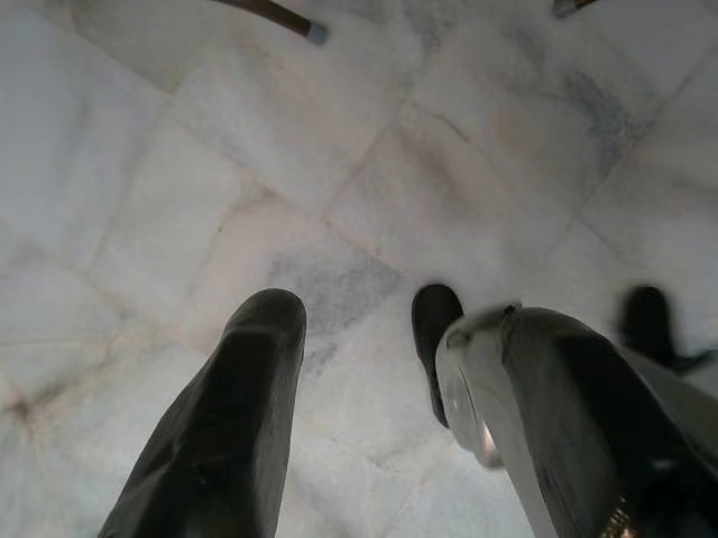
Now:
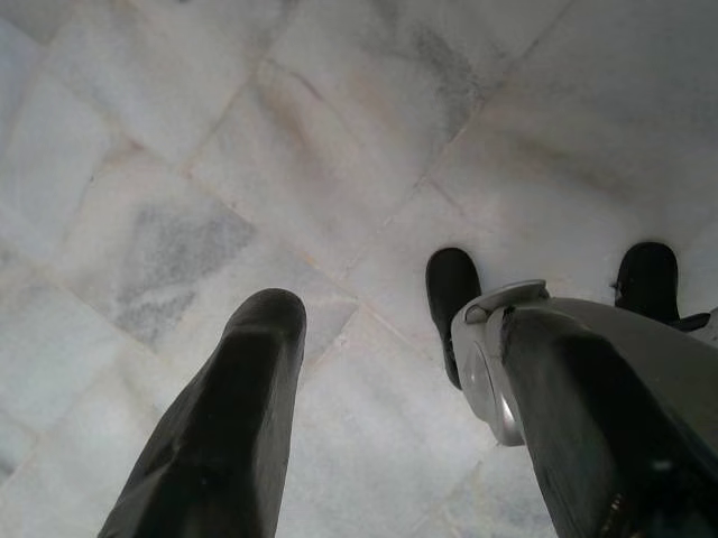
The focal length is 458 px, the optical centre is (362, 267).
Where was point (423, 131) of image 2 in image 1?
[575, 171]
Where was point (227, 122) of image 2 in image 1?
[368, 167]
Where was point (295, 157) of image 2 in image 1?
[442, 201]
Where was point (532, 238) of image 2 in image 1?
[689, 275]
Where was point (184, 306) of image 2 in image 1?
[323, 359]
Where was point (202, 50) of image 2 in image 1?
[340, 95]
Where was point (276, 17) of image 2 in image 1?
[418, 60]
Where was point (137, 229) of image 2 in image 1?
[271, 280]
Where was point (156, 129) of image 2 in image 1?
[291, 176]
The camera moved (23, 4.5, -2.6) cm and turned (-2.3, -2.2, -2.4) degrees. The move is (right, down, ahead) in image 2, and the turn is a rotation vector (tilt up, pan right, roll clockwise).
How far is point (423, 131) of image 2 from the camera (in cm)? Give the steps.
Match in image 1: (575, 171)
Lens distortion: small
Without the rotation = (575, 171) rotated by (2.3, 2.2, 2.4) degrees = (603, 159)
Parallax in x = 603 - 423 = 180 px
Pixels from centre = 603 - 362 = 241 px
Depth = (focal length × move right - pixels from centre × move ahead) / parallax = (458 × 23 - 241 × (-2.6)) / 180 = (10534 - (-626.6)) / 180 = 11160.6 / 180 = 62.0 cm
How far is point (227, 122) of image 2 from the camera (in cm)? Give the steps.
Match in image 1: (368, 167)
Lens distortion: small
Without the rotation = (368, 167) rotated by (2.3, 2.2, 2.4) degrees = (390, 148)
Parallax in x = 390 - 227 = 163 px
Pixels from centre = 390 - 362 = 28 px
Depth = (focal length × move right - pixels from centre × move ahead) / parallax = (458 × 23 - 28 × (-2.6)) / 163 = (10534 - (-72.8)) / 163 = 10606.8 / 163 = 65.1 cm
